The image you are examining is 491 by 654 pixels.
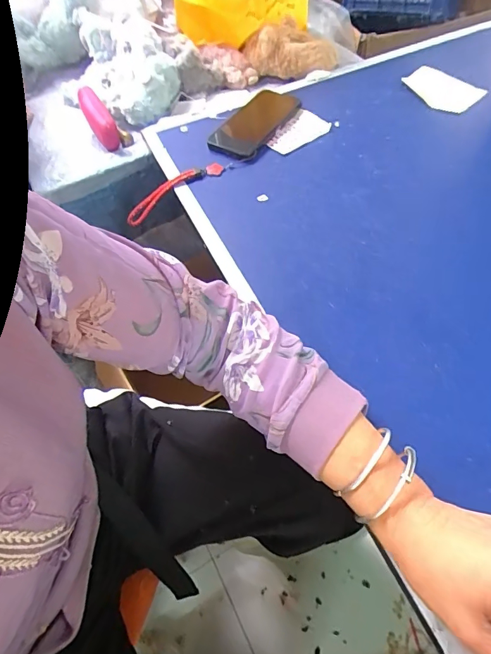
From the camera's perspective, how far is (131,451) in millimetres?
473

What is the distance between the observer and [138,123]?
68.3 centimetres

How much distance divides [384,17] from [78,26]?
92.7 centimetres

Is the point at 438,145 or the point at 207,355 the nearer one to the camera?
the point at 207,355

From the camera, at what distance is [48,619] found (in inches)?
13.79

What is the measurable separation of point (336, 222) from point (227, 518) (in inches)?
14.86

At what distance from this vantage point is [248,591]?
30.57 inches

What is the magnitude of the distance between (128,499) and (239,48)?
0.74 m

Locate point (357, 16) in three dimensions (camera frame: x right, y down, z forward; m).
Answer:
(0.343, -0.951, 1.271)

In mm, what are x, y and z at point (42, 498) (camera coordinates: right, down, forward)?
(-142, 120, 291)

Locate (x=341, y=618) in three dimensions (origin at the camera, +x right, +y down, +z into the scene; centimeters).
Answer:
(17.3, 52.1, 74.4)

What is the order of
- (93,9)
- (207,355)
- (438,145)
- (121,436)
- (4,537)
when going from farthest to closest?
(93,9)
(438,145)
(121,436)
(207,355)
(4,537)

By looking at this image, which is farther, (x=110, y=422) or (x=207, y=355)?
(x=110, y=422)

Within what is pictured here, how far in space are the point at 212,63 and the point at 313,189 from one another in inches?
13.58

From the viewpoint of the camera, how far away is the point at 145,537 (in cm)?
46.7

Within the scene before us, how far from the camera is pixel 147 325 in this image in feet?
1.05

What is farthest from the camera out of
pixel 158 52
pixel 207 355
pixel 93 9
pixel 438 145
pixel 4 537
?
pixel 93 9

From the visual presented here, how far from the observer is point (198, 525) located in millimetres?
466

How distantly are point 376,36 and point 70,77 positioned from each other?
938 mm

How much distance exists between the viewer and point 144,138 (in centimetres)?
65.2

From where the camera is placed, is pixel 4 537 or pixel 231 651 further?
pixel 231 651

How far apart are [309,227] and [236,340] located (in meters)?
0.23

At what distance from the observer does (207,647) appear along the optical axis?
2.393 feet
